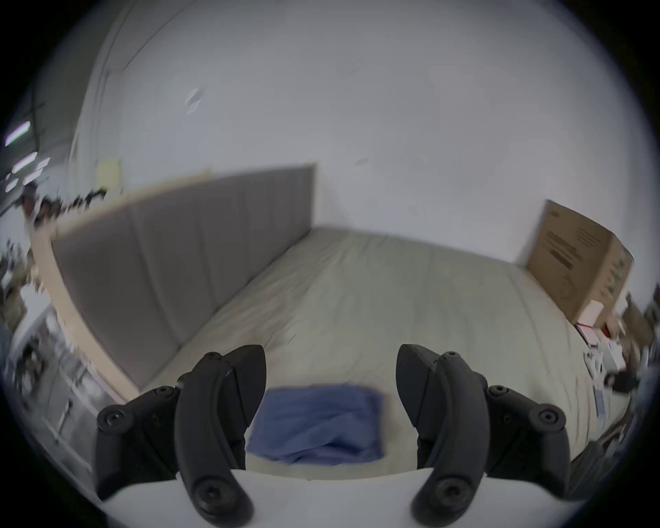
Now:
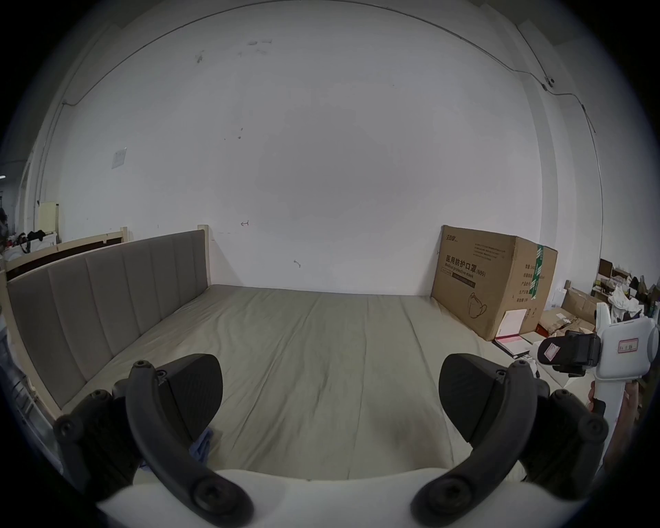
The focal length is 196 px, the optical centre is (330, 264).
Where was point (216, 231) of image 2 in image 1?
[326, 168]
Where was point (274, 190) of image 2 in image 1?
[394, 132]
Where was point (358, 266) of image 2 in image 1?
[471, 223]
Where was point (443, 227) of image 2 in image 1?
[548, 201]
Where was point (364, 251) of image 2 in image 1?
[478, 208]
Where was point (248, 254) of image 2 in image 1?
[360, 196]
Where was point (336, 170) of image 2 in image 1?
[458, 121]
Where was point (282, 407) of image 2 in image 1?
hidden
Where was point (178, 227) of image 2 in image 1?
[277, 164]
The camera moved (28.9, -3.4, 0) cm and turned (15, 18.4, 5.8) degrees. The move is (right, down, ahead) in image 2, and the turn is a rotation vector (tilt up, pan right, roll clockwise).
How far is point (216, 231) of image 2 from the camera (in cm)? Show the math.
Same point in image 1: (326, 168)
Lens distortion: too large to triangulate
Depth ≈ 106.7 cm
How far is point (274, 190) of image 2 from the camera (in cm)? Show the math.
Same point in image 1: (394, 132)
Lens distortion: too large to triangulate
Depth ≈ 104.1 cm
